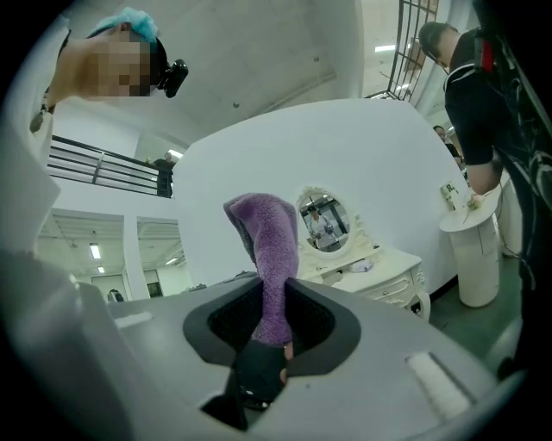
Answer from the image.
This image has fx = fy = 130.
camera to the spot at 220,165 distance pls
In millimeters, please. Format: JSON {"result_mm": 1797}
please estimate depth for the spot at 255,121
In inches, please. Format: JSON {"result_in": 64.3}
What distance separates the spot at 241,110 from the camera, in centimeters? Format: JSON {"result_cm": 373.3}
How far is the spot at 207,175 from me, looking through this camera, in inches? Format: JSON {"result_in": 74.8}
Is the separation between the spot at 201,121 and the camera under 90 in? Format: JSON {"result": false}
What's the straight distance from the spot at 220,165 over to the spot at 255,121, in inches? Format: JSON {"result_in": 33.2}
